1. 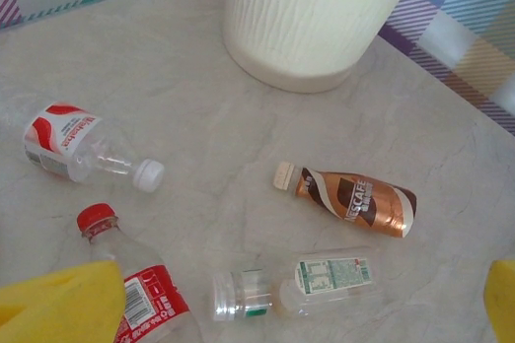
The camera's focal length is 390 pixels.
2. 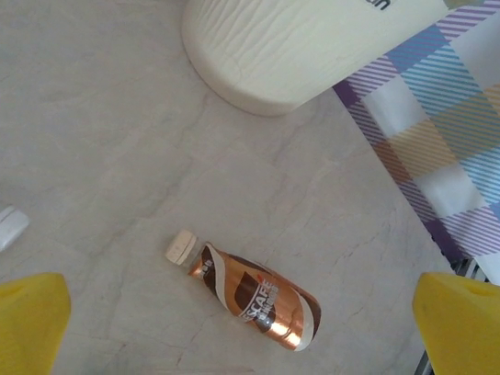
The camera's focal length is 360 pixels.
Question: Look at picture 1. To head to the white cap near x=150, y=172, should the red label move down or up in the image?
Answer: up

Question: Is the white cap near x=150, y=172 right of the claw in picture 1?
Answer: no

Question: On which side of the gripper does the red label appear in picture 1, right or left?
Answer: left

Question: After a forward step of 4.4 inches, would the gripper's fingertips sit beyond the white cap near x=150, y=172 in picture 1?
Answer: no

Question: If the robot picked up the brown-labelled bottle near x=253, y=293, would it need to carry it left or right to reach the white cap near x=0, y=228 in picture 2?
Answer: left

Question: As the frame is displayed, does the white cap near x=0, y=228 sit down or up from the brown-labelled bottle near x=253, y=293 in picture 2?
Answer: up

